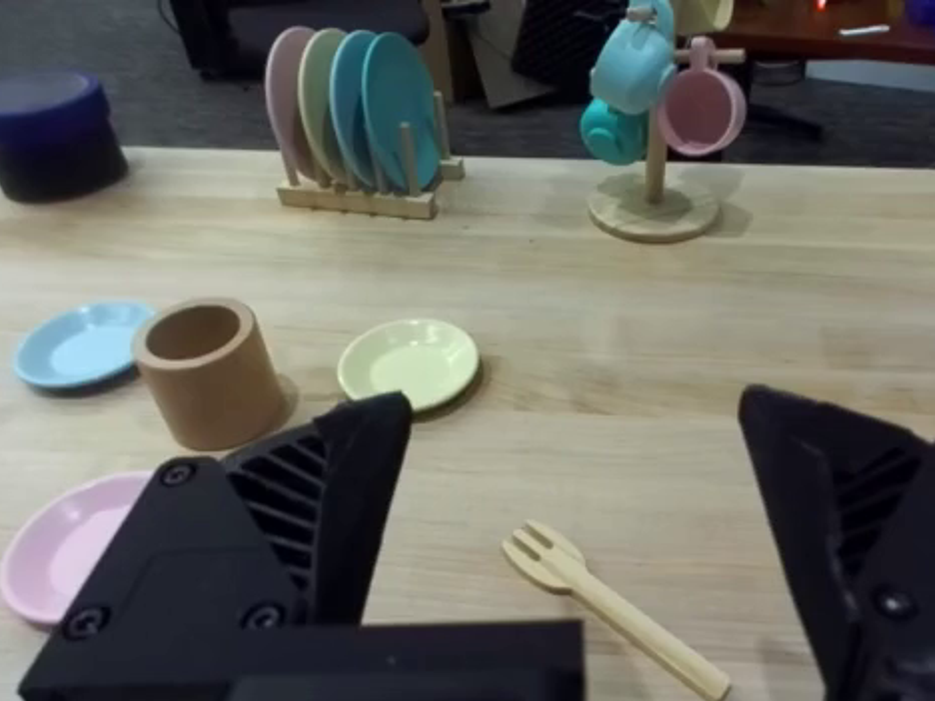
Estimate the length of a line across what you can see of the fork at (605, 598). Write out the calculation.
Actual size ≈ 11.2 cm
Opposite edges: (512, 535), (732, 684)
Size in the image = √((732 − 512)² + (684 − 535)²) = 266 px
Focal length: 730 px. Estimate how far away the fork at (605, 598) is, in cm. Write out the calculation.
Distance from the camera = focal length × actual size / size in the image = 730 × 11.2 / 266 = 30.7 cm
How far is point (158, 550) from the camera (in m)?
0.12
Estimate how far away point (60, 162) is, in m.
0.57
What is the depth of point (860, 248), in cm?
53.3
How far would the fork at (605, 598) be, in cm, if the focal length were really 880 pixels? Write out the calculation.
Distance from the camera = focal length × actual size / size in the image = 880 × 11.2 / 266 = 37.1 cm
